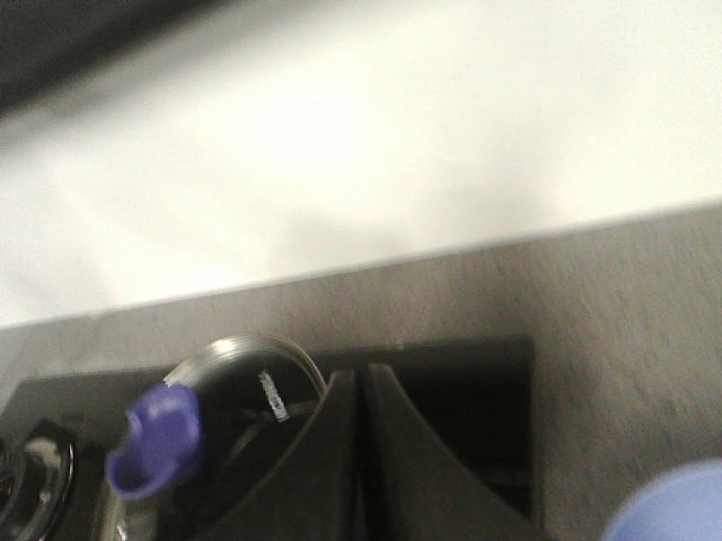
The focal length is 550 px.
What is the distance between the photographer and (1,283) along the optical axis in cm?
70.8

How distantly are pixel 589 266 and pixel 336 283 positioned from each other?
261 mm

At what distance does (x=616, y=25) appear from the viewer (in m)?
0.372

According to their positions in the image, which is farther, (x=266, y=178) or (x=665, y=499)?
(x=266, y=178)

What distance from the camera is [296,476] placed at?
7.4 cm

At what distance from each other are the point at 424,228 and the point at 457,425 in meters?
0.196

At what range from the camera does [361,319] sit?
1.812 feet

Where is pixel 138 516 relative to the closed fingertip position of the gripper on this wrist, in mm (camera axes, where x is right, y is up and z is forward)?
(-135, -121, 212)

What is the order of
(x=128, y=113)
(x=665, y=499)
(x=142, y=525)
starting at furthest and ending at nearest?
1. (x=128, y=113)
2. (x=142, y=525)
3. (x=665, y=499)

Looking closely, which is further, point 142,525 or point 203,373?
point 203,373

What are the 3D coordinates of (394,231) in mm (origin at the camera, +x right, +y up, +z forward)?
(29, 27, 550)

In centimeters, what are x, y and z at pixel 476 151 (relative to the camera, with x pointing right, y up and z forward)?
(9.3, 9.0, 46.3)

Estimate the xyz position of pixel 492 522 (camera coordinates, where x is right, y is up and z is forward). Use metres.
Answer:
(0.014, -0.030, 0.063)

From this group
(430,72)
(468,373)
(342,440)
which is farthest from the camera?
(468,373)

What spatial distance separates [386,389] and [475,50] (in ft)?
1.162

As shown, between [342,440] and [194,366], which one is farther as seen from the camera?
[194,366]

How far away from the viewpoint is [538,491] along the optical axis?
0.373 metres

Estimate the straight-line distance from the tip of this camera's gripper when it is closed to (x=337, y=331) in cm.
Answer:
44.5

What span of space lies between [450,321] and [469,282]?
0.143 feet

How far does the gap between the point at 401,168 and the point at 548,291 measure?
0.164 meters

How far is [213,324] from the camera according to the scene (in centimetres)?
66.2

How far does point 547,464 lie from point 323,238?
0.993 feet

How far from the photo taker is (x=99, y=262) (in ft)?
2.131

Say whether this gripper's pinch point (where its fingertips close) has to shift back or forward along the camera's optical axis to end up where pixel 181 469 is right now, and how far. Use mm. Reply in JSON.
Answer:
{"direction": "forward", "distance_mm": 166}

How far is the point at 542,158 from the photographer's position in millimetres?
460

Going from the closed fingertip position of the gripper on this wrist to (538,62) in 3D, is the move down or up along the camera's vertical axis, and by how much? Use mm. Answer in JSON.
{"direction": "up", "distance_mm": 173}

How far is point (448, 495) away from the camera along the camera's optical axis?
0.069 meters
